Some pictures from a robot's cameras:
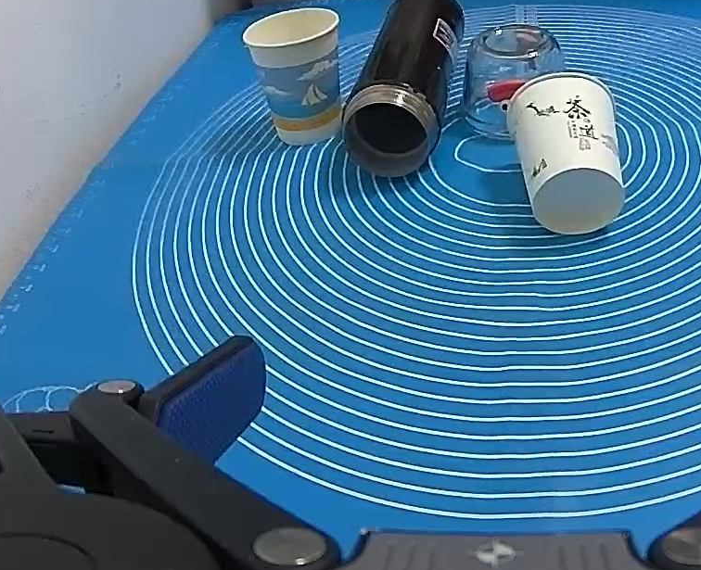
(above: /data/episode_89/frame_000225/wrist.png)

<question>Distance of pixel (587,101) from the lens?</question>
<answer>376 mm.</answer>
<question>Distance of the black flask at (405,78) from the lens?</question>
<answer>437 mm.</answer>
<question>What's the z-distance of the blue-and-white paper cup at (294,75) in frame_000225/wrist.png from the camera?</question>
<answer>474 mm.</answer>
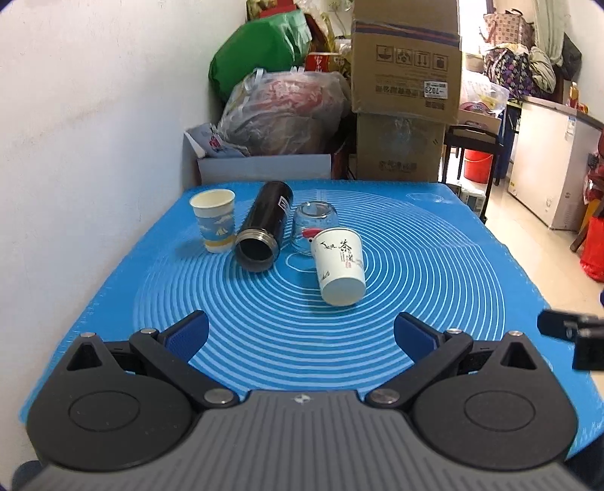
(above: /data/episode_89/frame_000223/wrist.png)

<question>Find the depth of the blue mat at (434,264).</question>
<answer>399 mm.</answer>
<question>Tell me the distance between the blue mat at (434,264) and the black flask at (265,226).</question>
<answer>261 mm.</answer>
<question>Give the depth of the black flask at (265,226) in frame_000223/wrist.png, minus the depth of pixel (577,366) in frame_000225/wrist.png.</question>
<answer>79 mm.</answer>
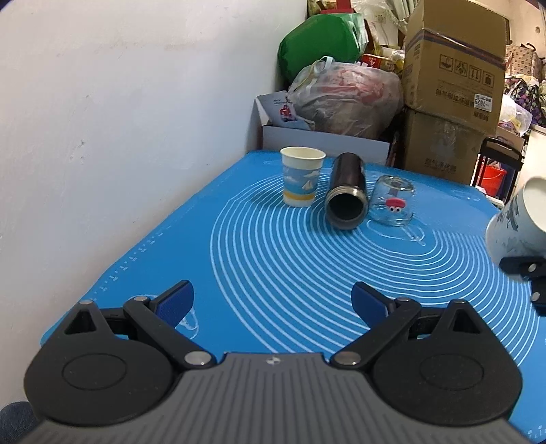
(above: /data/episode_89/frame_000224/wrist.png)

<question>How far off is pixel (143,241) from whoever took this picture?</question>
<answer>316 mm.</answer>
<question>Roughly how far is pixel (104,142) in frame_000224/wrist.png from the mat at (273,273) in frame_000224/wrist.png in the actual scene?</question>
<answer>259 mm.</answer>
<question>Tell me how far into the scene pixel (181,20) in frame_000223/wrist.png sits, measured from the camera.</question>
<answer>536 mm.</answer>
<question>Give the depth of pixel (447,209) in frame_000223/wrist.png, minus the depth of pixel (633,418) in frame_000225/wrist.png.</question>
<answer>275 mm.</answer>
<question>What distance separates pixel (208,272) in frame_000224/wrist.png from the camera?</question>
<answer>274 mm.</answer>
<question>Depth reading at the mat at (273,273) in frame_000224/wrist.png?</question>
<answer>278 mm.</answer>
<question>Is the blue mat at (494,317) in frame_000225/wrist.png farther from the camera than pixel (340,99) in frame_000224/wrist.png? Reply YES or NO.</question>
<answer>NO.</answer>
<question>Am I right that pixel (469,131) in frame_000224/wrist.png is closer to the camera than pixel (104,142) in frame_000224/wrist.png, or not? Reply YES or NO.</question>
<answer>NO.</answer>
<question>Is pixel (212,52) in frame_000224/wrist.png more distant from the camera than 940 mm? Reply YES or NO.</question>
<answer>NO.</answer>
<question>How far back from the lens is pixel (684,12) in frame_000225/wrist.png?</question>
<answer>597 mm.</answer>
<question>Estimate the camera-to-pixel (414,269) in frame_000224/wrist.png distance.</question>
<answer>285 mm.</answer>
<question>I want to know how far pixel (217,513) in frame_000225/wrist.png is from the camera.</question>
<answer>73 mm.</answer>
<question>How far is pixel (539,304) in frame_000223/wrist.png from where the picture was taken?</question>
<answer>297 mm.</answer>
